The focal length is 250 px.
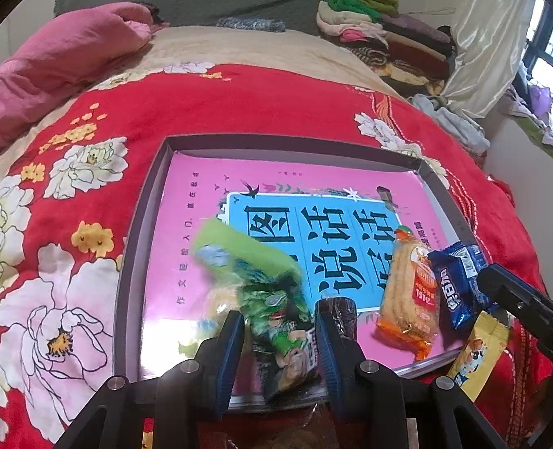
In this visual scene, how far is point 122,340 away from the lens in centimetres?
11.0

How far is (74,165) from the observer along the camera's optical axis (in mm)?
194

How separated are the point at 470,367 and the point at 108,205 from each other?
0.286 meters

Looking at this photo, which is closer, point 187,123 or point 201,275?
point 201,275

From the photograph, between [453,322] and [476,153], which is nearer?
[453,322]

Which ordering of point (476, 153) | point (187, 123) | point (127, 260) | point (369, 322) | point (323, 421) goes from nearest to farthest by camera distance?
point (323, 421)
point (127, 260)
point (369, 322)
point (187, 123)
point (476, 153)

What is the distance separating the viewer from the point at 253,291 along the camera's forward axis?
13.5 cm

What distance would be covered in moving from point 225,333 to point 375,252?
6.02 inches

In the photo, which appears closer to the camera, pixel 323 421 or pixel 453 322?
pixel 323 421

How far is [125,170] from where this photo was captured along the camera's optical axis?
21.5 centimetres

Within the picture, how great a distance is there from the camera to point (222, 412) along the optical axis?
63 mm

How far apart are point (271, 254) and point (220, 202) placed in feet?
0.252

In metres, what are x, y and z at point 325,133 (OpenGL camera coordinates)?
(0.066, 0.127, -0.330)

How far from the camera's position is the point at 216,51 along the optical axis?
0.629 meters

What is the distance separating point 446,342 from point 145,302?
23.0 centimetres

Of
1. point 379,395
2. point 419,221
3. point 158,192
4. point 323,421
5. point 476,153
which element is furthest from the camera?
point 476,153

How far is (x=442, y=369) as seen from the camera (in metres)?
0.136

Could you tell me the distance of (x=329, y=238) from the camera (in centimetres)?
20.4

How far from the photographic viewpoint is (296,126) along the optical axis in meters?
0.328

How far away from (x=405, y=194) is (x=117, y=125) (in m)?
0.370

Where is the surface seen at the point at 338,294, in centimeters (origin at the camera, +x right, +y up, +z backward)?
(4.5, -5.0, -17.3)

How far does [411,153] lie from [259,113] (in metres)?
0.224

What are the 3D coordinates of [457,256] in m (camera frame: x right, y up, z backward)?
(0.136, -0.020, -0.153)
